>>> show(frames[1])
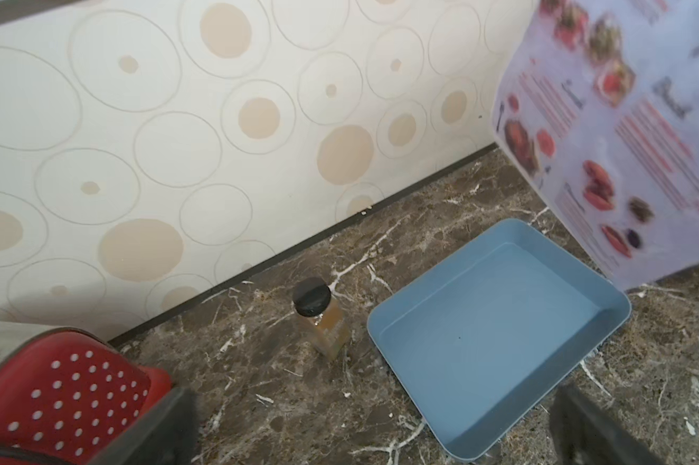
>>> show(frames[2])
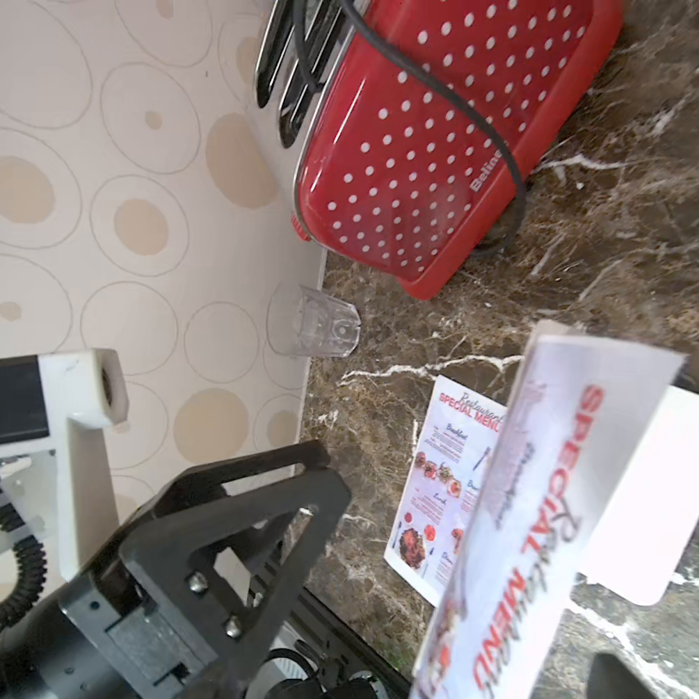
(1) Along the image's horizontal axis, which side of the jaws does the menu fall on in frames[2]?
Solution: right
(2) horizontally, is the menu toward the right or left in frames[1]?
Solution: right
